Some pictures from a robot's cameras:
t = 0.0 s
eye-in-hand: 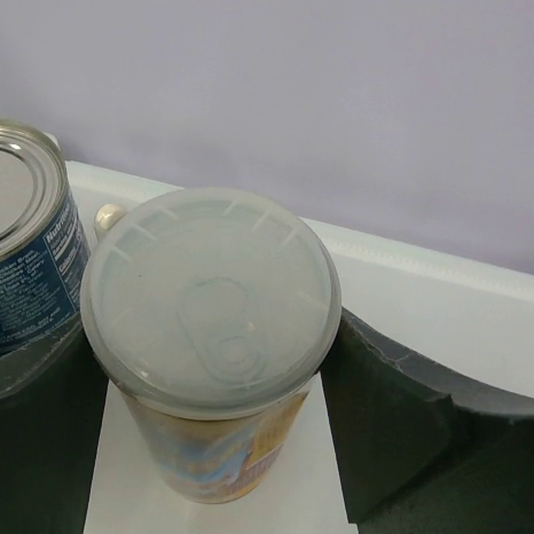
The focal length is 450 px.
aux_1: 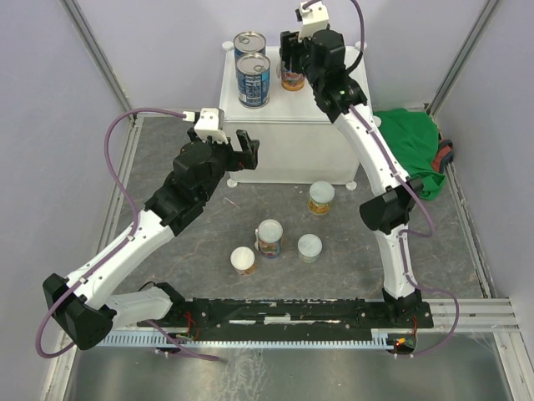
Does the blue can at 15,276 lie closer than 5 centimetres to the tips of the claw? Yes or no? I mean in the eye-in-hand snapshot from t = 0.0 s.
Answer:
no
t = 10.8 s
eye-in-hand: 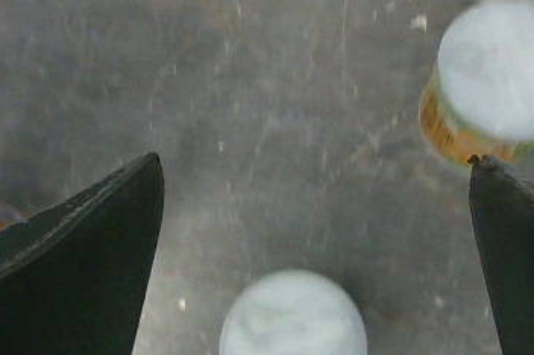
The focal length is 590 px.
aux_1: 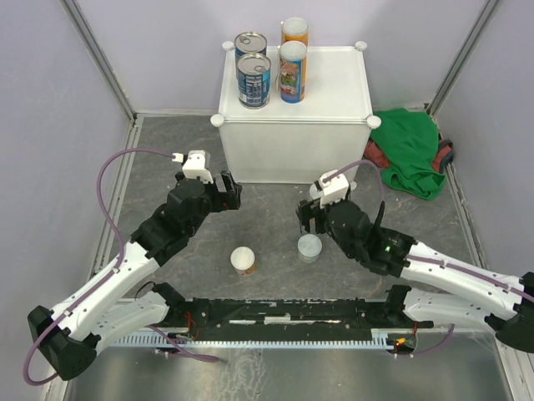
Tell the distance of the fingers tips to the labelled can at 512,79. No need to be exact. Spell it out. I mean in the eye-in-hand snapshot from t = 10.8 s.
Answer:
seventeen centimetres
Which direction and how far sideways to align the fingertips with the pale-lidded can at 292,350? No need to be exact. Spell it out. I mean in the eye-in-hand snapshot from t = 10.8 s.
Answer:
one centimetre left
